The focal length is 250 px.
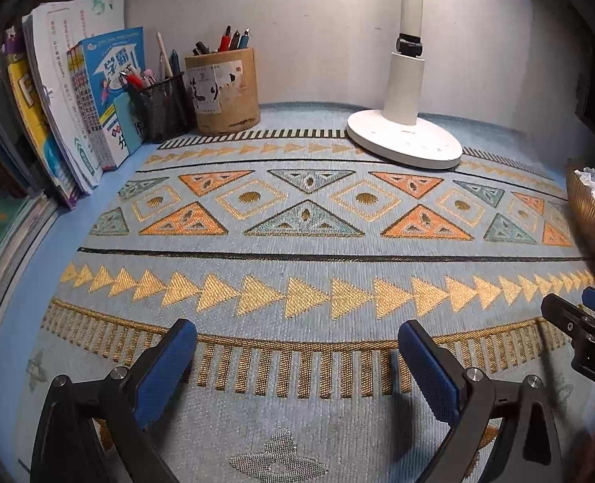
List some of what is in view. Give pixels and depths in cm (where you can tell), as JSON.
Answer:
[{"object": "black mesh pen cup", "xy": [162, 104]}, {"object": "round wooden pen holder", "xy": [226, 91], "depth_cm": 26.6}, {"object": "patterned blue mat", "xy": [298, 256], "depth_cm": 16.4}]

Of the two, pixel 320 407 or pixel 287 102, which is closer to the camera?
pixel 320 407

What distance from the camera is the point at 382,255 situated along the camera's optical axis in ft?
0.53

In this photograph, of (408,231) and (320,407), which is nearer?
(320,407)

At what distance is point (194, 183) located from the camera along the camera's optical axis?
232 mm

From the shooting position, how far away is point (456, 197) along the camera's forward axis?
0.21 m

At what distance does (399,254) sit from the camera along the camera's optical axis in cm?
16.2

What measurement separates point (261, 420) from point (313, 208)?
0.508ft

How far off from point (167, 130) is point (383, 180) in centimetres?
32.2

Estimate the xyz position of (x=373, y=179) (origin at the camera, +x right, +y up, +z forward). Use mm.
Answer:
(73, 60, 225)

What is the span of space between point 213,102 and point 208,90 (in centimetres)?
1.8

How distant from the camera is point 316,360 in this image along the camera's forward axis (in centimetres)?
11.7

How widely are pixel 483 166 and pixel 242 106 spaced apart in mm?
341

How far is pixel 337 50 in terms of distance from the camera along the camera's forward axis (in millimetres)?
286

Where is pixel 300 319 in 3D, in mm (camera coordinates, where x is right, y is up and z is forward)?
(2, -44, 133)

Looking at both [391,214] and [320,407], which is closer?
[320,407]

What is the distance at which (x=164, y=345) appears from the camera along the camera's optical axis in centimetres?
8.2

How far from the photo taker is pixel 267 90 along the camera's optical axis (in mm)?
343
